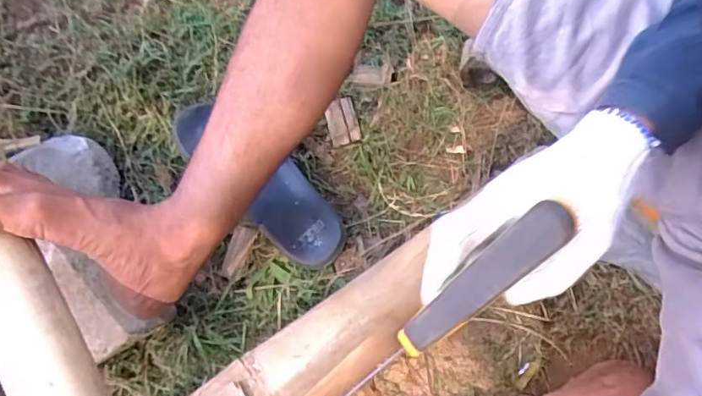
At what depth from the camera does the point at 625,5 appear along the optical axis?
433mm

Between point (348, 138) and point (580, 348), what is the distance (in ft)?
1.315

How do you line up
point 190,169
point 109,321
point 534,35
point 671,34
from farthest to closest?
point 109,321 → point 190,169 → point 534,35 → point 671,34

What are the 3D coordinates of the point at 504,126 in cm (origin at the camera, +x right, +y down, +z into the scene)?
(22.1, -10.3, 75.8)

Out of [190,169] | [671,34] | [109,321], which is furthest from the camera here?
[109,321]

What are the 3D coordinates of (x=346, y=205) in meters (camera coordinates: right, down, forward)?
(-0.006, 0.010, 0.730)

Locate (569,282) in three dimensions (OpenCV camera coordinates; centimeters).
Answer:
(13.4, 5.2, 32.6)

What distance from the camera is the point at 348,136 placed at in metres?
0.749

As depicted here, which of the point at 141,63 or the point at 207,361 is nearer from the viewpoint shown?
the point at 207,361

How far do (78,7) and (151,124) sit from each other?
18.7 cm

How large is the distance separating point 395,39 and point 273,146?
0.375 meters

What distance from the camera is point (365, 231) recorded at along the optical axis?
2.321 feet

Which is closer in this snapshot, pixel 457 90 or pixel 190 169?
pixel 190 169

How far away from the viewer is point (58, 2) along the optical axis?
0.730 m

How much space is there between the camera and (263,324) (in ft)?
2.178

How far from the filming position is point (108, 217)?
52.3 cm

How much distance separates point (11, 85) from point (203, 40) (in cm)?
24.7

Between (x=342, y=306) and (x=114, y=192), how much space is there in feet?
1.102

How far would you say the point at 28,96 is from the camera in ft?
2.302

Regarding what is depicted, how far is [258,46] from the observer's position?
48.2 cm

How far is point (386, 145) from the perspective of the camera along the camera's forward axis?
29.12 inches

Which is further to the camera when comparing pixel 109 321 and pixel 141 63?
pixel 141 63

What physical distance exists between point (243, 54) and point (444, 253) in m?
0.282
